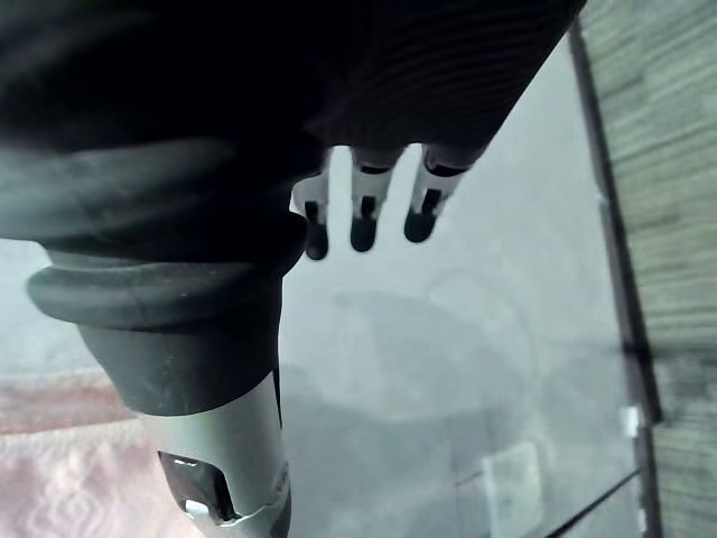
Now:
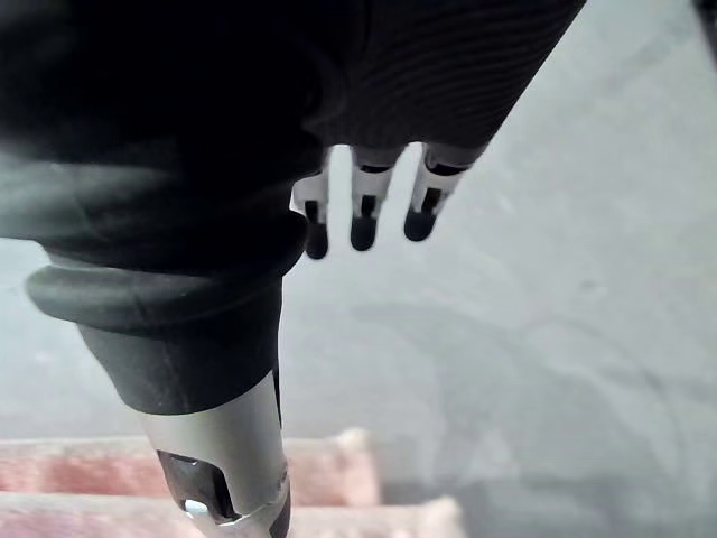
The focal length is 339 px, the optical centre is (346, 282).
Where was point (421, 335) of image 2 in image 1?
hidden
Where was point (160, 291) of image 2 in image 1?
on the gripper
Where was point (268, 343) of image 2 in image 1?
on the gripper
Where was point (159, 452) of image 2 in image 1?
on the gripper
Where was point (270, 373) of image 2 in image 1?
on the gripper
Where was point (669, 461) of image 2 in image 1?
[516, 372]
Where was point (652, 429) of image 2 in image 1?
[503, 346]
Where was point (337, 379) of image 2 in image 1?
hidden
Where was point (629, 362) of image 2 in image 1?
[487, 289]
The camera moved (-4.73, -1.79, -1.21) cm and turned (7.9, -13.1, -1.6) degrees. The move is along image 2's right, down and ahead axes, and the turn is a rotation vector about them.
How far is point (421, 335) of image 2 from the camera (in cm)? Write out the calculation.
Same point in image 1: hidden, so can't triangulate
Estimated depth ≈ 25.3 cm
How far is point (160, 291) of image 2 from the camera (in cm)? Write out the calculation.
Same point in image 1: it moves with the camera, so can't triangulate
Estimated depth ≈ 5.1 cm
